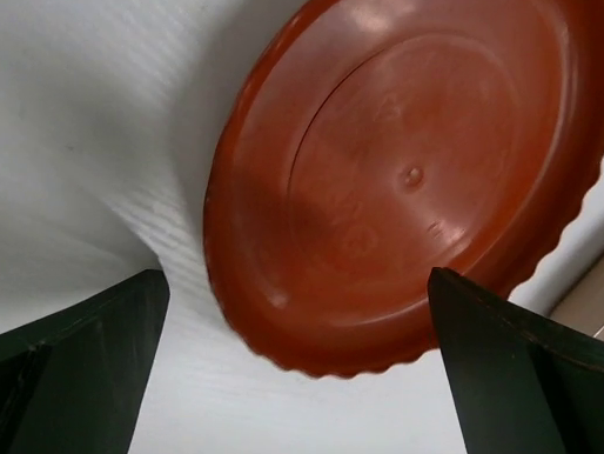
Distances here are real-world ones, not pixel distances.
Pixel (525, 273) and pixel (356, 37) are 14.4 cm apart.
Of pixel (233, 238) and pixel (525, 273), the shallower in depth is pixel (233, 238).
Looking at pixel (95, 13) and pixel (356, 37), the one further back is pixel (356, 37).
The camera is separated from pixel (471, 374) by 10.8 cm.
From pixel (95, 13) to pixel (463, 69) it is 11.6 cm.
